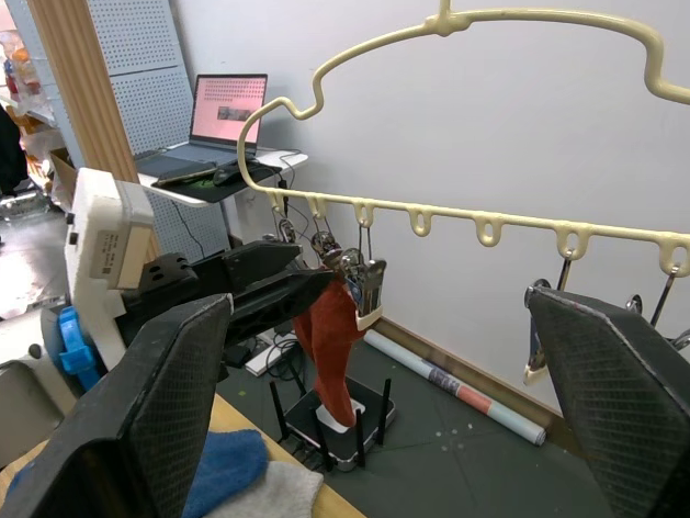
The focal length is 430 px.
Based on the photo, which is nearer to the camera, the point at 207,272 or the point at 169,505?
the point at 169,505

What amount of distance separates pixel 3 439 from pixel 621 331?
22.4 centimetres

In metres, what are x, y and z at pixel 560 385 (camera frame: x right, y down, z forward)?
(0.046, 0.027, 0.092)

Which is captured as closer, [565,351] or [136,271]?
[565,351]

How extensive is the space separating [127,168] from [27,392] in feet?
1.179

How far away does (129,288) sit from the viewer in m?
0.179

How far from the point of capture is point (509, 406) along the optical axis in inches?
48.11

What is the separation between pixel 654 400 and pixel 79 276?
18.1 centimetres

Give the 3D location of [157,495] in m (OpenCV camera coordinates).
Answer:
(-0.029, 0.036, 0.065)

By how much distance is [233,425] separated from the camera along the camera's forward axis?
447 millimetres

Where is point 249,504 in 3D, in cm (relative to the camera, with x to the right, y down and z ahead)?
(-8.6, 21.9, 37.9)

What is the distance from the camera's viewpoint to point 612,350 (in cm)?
7.3

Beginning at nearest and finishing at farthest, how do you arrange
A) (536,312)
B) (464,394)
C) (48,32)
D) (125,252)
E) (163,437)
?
(163,437) < (536,312) < (125,252) < (48,32) < (464,394)

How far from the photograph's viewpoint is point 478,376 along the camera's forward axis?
1.261m

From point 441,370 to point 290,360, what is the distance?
48.3 centimetres

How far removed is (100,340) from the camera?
0.585 ft

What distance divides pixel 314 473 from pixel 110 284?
0.308 metres

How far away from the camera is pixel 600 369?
7.7cm

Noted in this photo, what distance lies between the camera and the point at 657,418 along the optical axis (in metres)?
0.064

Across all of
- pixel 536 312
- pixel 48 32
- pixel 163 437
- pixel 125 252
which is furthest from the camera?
pixel 48 32

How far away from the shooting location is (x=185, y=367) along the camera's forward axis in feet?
0.251

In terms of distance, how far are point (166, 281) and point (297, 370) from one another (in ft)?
4.035
